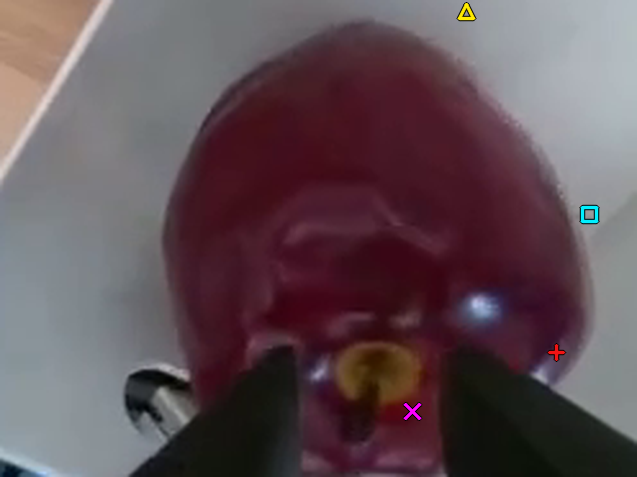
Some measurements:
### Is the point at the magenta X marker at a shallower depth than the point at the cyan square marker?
yes

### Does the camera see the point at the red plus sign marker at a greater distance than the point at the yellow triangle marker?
no

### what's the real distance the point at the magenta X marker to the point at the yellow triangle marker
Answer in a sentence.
In the real scene, the point at the magenta X marker and the point at the yellow triangle marker are separated by 3.6 inches, point to point.

